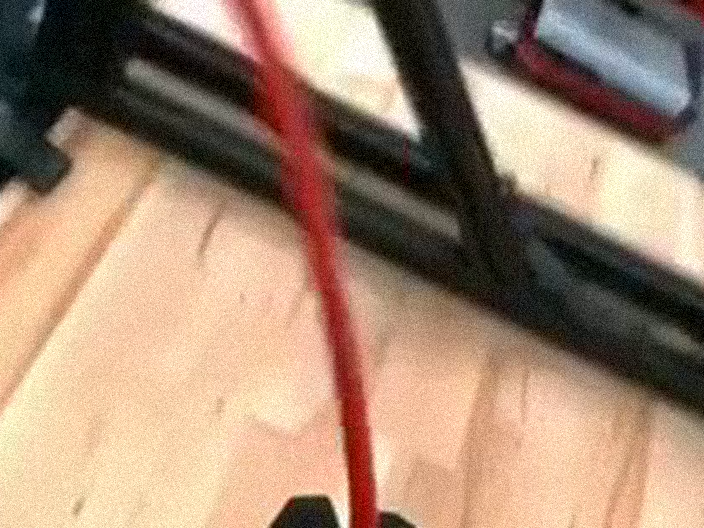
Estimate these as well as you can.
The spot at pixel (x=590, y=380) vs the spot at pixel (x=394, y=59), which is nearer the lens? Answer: The nearer one is the spot at pixel (x=394, y=59).
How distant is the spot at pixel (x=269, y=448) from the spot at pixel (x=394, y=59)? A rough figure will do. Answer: Roughly 17 cm.
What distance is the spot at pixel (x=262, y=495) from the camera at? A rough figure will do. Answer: About 42 cm.
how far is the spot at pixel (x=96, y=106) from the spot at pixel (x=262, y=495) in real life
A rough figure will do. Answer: approx 21 cm
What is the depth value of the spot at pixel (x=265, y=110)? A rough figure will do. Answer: 54 cm from the camera.
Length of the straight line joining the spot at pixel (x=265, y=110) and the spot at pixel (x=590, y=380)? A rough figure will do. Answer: About 20 cm apart.
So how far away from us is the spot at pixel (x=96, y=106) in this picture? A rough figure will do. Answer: 51 cm from the camera.
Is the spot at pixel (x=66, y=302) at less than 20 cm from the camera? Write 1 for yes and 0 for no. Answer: 0
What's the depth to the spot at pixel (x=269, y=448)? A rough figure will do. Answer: Its depth is about 43 cm.
